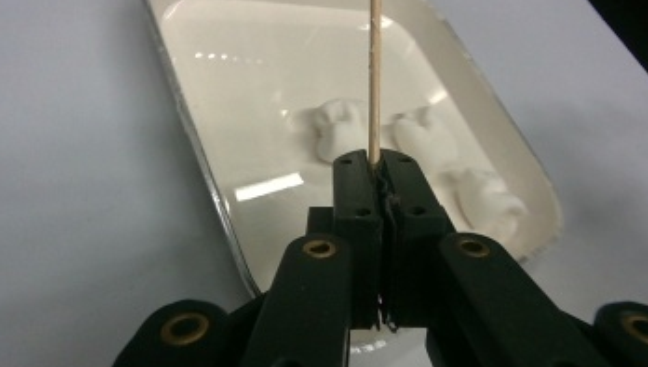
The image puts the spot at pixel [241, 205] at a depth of 5.0 in.
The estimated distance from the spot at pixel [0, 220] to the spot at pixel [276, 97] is 3.6 in.
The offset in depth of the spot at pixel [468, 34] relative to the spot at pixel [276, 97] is 4.0 in.
